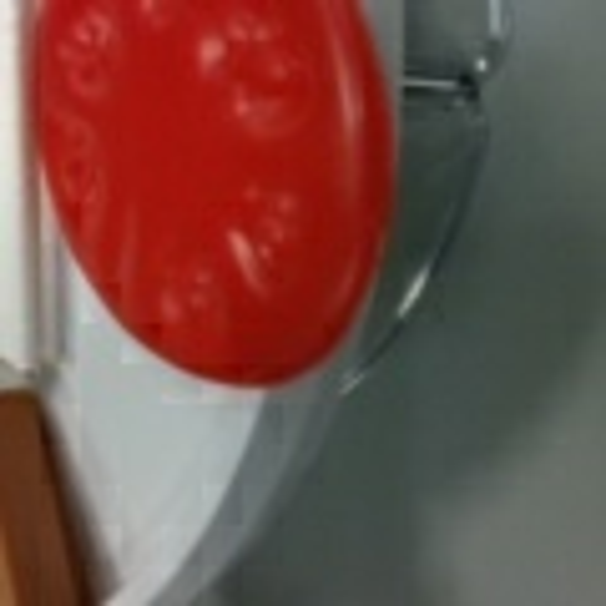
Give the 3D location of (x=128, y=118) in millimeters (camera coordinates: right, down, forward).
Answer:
(-27, -28, 103)

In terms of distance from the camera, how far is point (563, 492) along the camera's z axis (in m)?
0.190

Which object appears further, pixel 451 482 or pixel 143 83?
pixel 451 482

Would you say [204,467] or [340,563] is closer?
[204,467]

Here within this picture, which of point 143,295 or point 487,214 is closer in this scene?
point 143,295

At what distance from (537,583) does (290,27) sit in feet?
0.526

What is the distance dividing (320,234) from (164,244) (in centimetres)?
2.9

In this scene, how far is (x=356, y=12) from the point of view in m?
0.079

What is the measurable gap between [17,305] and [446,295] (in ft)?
0.347

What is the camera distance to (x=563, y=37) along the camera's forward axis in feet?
0.549

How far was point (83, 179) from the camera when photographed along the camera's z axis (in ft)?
0.377

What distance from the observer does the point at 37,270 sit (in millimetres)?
130

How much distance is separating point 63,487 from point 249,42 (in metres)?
0.099

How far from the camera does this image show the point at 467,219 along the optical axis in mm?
189

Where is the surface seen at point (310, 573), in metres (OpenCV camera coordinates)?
(-0.005, 0.074, 0.230)

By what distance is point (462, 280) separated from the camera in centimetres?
19.3

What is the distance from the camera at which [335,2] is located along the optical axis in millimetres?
79

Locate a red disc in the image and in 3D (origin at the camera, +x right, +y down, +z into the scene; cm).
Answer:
(209, 179), at (-1.5, -1.8, 9.5)
